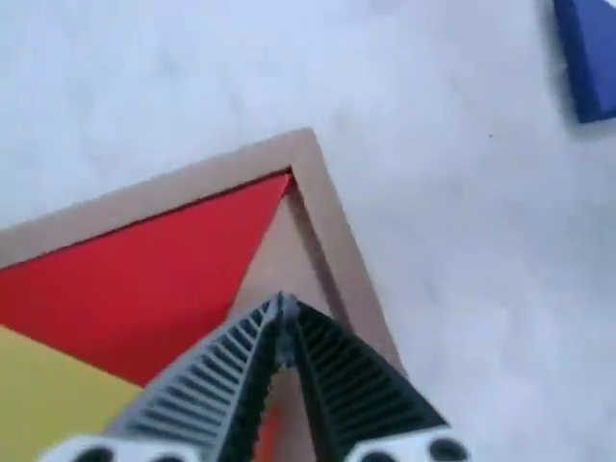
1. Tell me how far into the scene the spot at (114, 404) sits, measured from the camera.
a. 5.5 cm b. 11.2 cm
b. 11.2 cm
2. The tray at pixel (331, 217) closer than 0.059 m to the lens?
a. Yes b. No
b. No
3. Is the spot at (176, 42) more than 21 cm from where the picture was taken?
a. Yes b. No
b. No
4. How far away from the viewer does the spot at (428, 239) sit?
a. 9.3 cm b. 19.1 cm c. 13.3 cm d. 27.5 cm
c. 13.3 cm
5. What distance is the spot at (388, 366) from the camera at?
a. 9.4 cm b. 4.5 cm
a. 9.4 cm
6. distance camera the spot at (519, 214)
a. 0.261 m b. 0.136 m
b. 0.136 m
